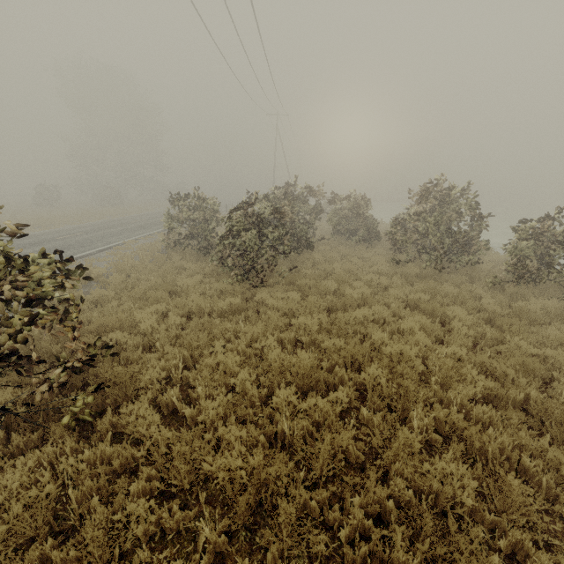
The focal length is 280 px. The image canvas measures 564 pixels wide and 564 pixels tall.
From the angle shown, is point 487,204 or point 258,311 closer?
point 258,311

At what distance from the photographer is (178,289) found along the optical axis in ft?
30.6

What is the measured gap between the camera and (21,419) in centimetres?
402

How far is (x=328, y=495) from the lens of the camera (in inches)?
131

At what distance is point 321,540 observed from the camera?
9.48 feet

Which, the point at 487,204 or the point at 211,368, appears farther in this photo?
the point at 487,204

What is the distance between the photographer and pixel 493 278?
32.6ft

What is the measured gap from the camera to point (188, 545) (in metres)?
2.98

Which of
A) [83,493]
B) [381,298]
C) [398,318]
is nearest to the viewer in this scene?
[83,493]

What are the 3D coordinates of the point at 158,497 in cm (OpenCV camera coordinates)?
(-151, 262, 343)

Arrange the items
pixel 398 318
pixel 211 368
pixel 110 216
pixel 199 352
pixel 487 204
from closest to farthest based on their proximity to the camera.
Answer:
1. pixel 211 368
2. pixel 199 352
3. pixel 398 318
4. pixel 110 216
5. pixel 487 204

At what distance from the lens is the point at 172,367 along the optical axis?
5.45 meters

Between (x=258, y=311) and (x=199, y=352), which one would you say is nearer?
(x=199, y=352)

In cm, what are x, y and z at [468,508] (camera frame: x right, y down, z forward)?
(204, 247, 308)

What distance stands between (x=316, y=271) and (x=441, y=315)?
4.69 m

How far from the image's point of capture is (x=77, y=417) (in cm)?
444

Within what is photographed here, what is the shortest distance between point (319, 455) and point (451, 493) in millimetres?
1508

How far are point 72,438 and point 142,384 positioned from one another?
111cm

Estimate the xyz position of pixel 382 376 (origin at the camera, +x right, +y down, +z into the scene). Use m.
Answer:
(1.66, 1.57, 4.68)

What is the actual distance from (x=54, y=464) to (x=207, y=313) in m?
4.50

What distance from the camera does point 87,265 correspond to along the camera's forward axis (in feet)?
35.2
